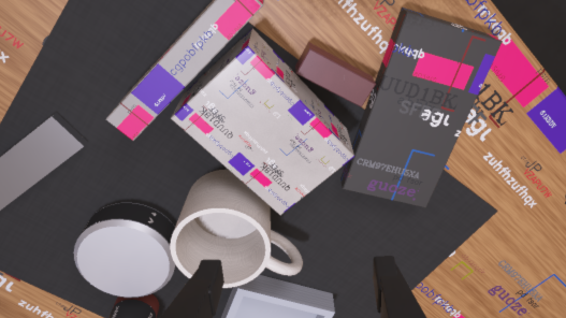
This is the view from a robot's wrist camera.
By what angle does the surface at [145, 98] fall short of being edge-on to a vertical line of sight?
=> 90°
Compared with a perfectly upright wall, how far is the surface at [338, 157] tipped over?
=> 90°
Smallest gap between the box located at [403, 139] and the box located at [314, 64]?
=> 0.004 m
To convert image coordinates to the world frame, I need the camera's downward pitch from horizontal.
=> 63°
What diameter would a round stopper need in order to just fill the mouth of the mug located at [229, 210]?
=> 0.070 m
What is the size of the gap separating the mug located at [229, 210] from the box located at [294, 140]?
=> 0.012 m
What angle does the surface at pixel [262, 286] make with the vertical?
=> 0°
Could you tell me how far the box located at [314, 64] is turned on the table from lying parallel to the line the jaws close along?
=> 31°
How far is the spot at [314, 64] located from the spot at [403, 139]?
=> 0.097 m
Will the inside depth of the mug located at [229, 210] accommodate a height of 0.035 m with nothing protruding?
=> Yes
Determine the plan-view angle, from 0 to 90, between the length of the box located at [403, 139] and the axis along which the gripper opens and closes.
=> 72°
